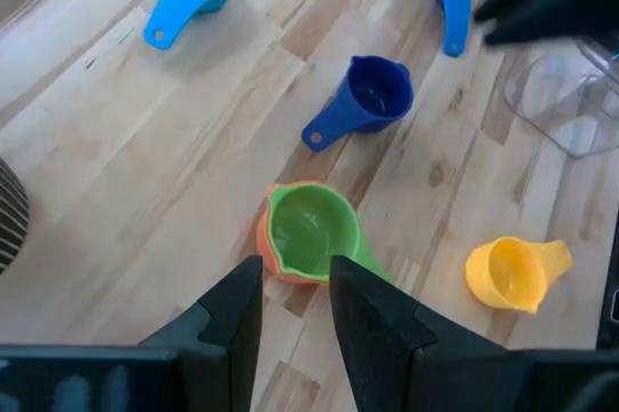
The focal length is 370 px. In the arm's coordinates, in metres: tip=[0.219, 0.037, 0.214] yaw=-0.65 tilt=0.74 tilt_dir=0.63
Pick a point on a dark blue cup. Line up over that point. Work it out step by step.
Dark blue cup: at (373, 98)
Going straight down, the gripper lands at: (213, 320)
Error right in the picture ≈ 0.167 m
Error up in the picture ≈ 0.243 m
Picture right, in the arm's axes = (cos(yaw), sin(yaw)) = (cos(-0.65), sin(-0.65)) = (0.796, -0.605)
Picture up, in the arm's axes = (-sin(yaw), cos(yaw)) = (0.605, 0.796)
Move = error right * picture right + error up * picture up = 0.167 * (0.796, -0.605) + 0.243 * (0.605, 0.796) = (0.280, 0.092) m
Target = tip + move = (0.219, 0.037) + (0.280, 0.092) = (0.499, 0.129) m
Length of the move = sqrt(0.280^2 + 0.092^2) = 0.295 m
Lined up to begin with (within 0.02 m)? 0.295 >= 0.02, so no
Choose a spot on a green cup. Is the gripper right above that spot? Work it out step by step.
Green cup: at (308, 229)
Going straight down, the gripper lands at: (213, 320)
Error right in the picture ≈ 0.084 m
Error up in the picture ≈ 0.083 m
Picture right, in the arm's axes = (cos(yaw), sin(yaw)) = (cos(-0.65), sin(-0.65)) = (0.796, -0.605)
Picture up, in the arm's axes = (-sin(yaw), cos(yaw)) = (0.605, 0.796)
Move = error right * picture right + error up * picture up = 0.084 * (0.796, -0.605) + 0.083 * (0.605, 0.796) = (0.117, 0.015) m
Target = tip + move = (0.219, 0.037) + (0.117, 0.015) = (0.336, 0.052) m
Length of the move = sqrt(0.117^2 + 0.015^2) = 0.118 m
Lined up (within 0.02 m)? 0.118 >= 0.02, so no
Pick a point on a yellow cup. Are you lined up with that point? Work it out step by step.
Yellow cup: at (515, 267)
Going straight down, the gripper lands at: (213, 320)
Error right in the picture ≈ 0.316 m
Error up in the picture ≈ 0.055 m
Picture right, in the arm's axes = (cos(yaw), sin(yaw)) = (cos(-0.65), sin(-0.65)) = (0.796, -0.605)
Picture up, in the arm's axes = (-sin(yaw), cos(yaw)) = (0.605, 0.796)
Move = error right * picture right + error up * picture up = 0.316 * (0.796, -0.605) + 0.055 * (0.605, 0.796) = (0.285, -0.147) m
Target = tip + move = (0.219, 0.037) + (0.285, -0.147) = (0.504, -0.110) m
Length of the move = sqrt(0.285^2 + (-0.147)^2) = 0.321 m
Lined up (within 0.02 m)? 0.321 >= 0.02, so no
